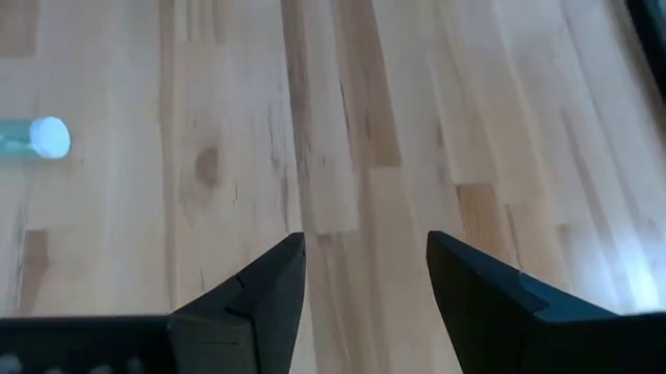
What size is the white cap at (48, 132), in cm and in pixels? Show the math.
True size: about 2.6 cm
Endpoints: (47, 116), (52, 158)
Size in pixels = sqrt((52 - 47)^2 + (158 - 116)^2) = 42 px
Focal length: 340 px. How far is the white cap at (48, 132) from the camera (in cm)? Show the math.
Distance from the camera = focal length * true size / size in pixels = 340 * 2.6 / 42 = 21.0 cm
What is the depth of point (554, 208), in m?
0.302
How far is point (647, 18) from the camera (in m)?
0.386
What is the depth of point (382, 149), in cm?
28.1
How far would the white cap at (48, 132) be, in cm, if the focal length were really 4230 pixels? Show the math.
Distance from the camera = focal length * true size / size in pixels = 4230 * 2.6 / 42 = 261.9 cm
